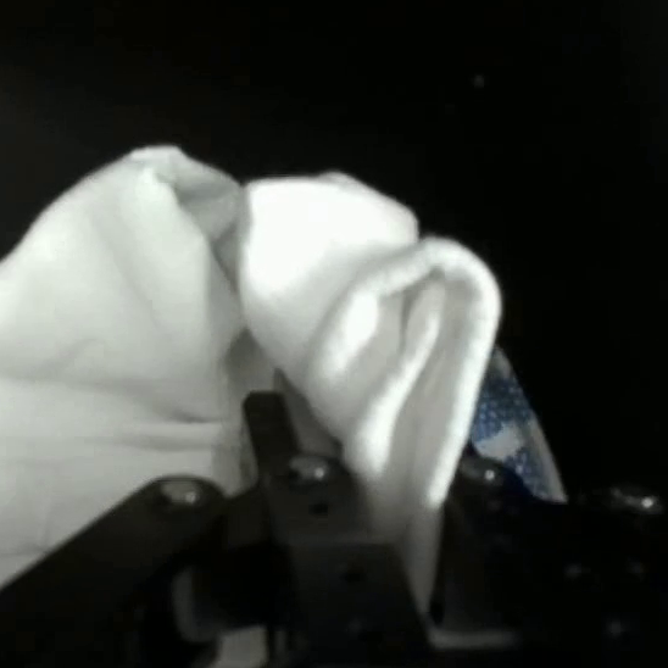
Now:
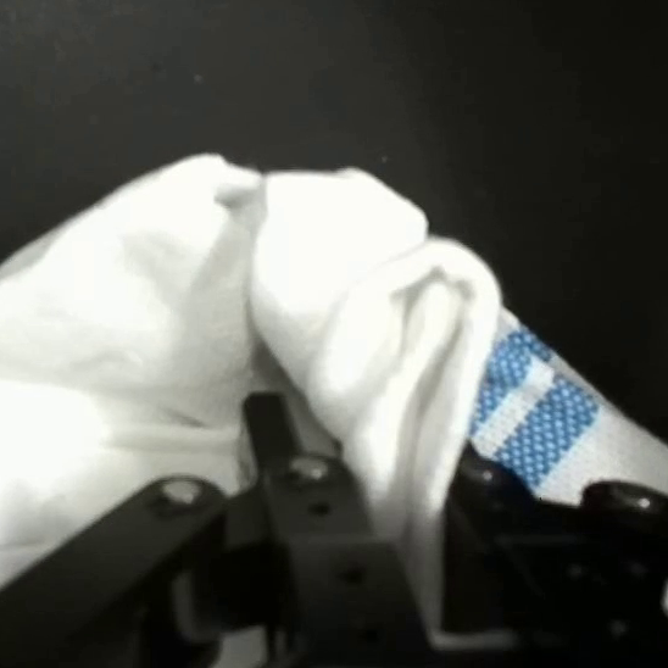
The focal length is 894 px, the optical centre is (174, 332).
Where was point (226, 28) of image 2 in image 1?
out of view
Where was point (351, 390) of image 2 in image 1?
moved
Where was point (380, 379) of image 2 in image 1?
moved
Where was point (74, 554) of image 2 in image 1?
on the gripper
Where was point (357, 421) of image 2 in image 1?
moved
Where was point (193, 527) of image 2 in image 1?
on the gripper
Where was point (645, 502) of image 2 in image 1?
on the gripper
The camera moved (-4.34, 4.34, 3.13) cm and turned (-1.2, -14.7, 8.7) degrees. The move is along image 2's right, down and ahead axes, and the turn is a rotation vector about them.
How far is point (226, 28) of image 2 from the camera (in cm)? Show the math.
Same point in image 1: out of view, so can't triangulate
Depth by eye ≈ 16.3 cm
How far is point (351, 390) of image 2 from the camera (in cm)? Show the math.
Same point in image 1: it moved, so can't triangulate
Depth by eye ≈ 14.7 cm
